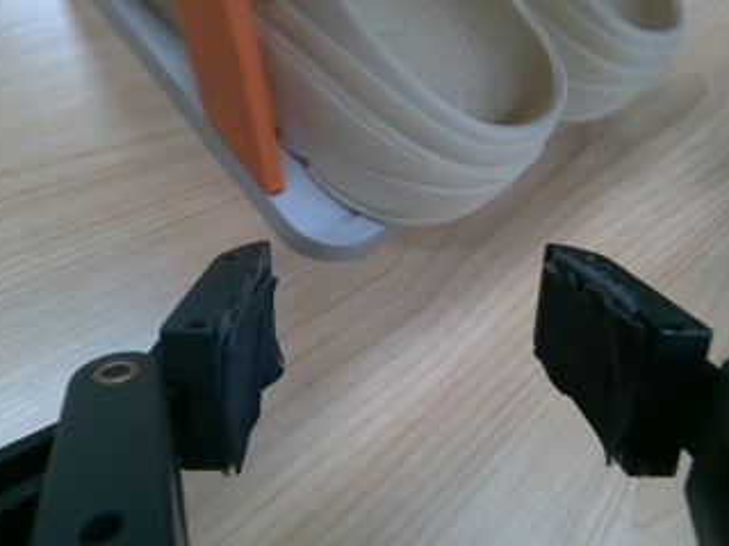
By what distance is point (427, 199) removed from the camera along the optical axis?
0.163 meters

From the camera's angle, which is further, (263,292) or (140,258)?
(140,258)

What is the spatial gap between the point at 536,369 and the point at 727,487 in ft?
0.425

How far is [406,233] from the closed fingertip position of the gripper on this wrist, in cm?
8.8

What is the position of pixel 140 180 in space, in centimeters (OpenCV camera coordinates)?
(-7.7, -3.1, 16.7)

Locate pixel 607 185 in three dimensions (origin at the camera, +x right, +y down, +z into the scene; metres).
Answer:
(0.125, -0.045, 0.255)

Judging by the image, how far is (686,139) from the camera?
30.1cm

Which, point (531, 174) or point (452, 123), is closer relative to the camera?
point (452, 123)

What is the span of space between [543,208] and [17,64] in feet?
0.714

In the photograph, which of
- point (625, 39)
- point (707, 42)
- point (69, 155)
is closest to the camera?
point (69, 155)

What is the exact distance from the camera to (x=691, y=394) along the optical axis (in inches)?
2.89

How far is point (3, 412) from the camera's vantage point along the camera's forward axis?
127 mm

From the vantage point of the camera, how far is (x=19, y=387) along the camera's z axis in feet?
0.429

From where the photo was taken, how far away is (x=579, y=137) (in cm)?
26.4

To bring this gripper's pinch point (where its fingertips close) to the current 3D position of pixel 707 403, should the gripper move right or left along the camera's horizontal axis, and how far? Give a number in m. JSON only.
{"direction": "right", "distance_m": 0.041}

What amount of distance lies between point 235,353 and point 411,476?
10.3 cm

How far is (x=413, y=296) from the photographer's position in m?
0.186

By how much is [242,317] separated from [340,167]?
0.096 meters

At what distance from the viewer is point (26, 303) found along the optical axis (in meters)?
0.140

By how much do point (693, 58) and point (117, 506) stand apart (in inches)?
17.05

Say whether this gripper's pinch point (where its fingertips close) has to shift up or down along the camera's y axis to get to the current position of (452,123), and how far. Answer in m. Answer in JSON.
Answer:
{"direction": "up", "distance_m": 0.045}

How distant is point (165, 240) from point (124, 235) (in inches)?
0.49

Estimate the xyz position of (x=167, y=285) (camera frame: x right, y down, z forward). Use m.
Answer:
(-0.062, 0.004, 0.156)

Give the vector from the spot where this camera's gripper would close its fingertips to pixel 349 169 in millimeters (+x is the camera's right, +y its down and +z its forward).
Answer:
(-13, -36, 52)

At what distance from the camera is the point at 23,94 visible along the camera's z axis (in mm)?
166

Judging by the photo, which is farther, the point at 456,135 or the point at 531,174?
the point at 531,174

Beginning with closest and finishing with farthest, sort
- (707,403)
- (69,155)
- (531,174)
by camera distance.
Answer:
(707,403), (69,155), (531,174)
